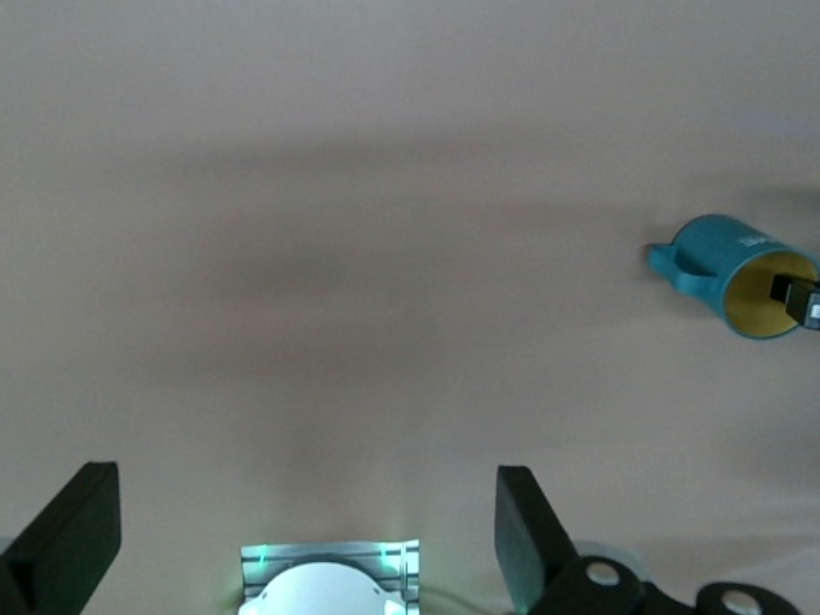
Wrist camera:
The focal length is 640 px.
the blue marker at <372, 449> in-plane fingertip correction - Not in view.
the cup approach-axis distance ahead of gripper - 33 cm.
